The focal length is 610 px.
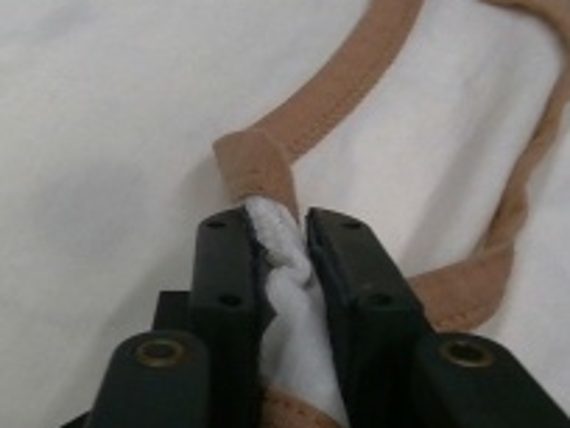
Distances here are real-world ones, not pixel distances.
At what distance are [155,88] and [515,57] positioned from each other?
90mm

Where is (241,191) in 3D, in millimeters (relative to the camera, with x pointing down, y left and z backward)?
(-4, 8, -108)

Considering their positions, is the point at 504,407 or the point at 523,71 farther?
the point at 523,71

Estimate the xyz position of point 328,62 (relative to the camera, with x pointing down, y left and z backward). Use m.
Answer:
(-0.036, -0.010, -0.148)

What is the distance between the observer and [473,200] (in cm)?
13.8

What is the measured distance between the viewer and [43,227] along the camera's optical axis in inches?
4.65

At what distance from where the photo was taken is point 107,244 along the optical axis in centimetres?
11.9

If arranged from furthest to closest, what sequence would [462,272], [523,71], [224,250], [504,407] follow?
[523,71] > [462,272] > [224,250] > [504,407]

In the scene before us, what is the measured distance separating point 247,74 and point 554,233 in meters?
0.08

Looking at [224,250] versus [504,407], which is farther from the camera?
[224,250]

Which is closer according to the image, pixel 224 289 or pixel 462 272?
pixel 224 289

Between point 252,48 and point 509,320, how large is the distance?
8.3 cm

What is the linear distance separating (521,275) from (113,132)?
0.302ft

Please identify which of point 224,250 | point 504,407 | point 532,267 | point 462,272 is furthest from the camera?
point 532,267

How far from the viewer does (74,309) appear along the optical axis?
11.2 centimetres

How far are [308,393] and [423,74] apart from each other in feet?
0.32

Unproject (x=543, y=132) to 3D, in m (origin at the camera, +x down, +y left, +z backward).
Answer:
(-0.019, -0.061, -0.150)

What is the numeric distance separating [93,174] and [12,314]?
1.31 inches

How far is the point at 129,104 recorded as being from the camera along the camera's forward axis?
0.13m

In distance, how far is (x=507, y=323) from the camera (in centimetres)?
12.0

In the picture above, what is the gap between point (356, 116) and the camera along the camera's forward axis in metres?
0.14

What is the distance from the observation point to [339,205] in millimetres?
123

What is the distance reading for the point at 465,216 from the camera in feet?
0.45
